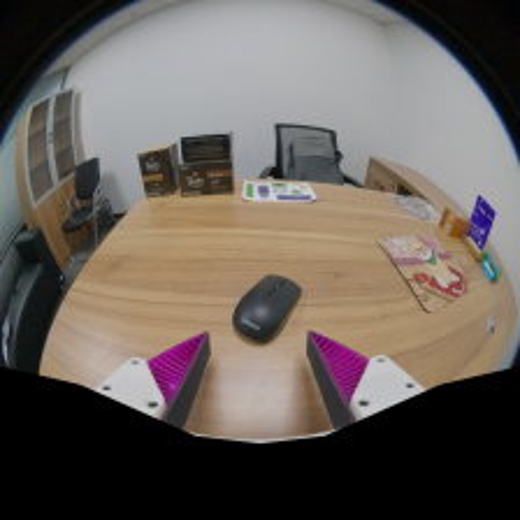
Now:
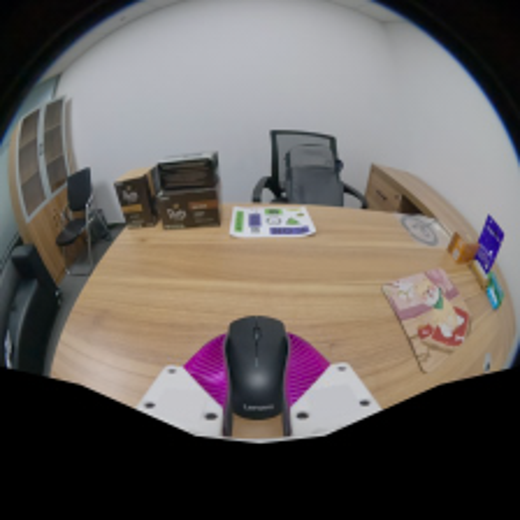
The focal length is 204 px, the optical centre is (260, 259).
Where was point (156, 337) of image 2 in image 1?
[176, 270]
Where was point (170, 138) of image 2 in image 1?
[178, 130]
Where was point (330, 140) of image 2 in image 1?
[330, 133]
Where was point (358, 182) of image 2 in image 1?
[357, 173]
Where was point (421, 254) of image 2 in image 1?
[413, 223]
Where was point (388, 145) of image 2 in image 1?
[387, 140]
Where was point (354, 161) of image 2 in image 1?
[353, 155]
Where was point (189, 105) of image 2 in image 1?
[197, 100]
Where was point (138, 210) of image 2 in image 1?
[158, 179]
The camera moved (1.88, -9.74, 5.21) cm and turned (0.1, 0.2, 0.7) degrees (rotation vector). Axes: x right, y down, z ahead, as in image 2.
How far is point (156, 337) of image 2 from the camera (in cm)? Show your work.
In image 1: (176, 270)
Lens distortion: too large to triangulate
Depth ≈ 26.2 cm
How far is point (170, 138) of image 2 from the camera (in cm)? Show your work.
In image 1: (178, 130)
Lens distortion: too large to triangulate
Depth ≈ 129.2 cm
